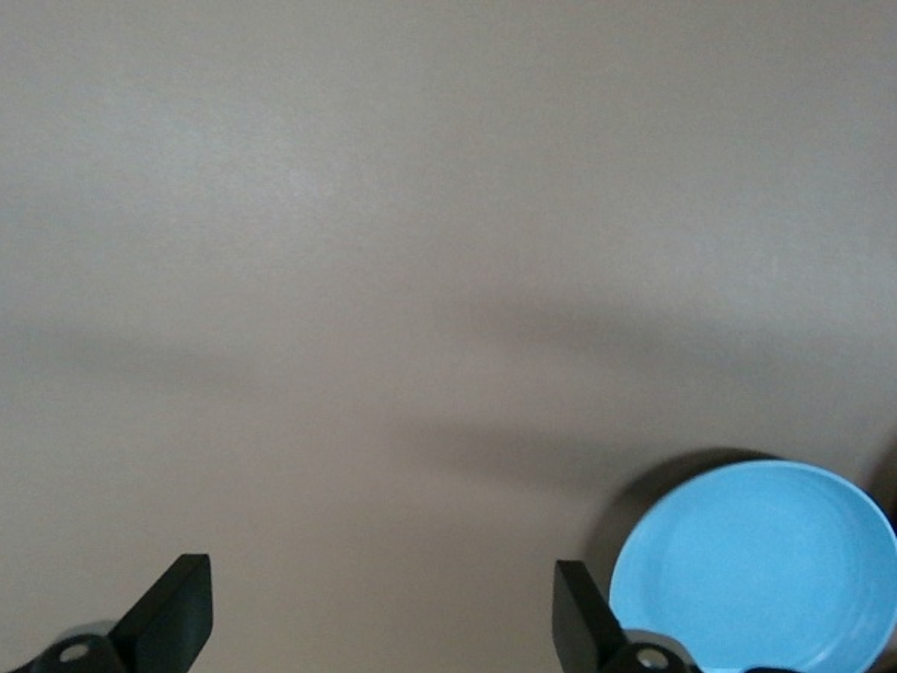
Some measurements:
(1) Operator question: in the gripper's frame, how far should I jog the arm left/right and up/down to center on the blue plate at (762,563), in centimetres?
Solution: right 25.4 cm / down 9.9 cm
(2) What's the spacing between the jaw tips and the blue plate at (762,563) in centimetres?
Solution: 36.3 cm
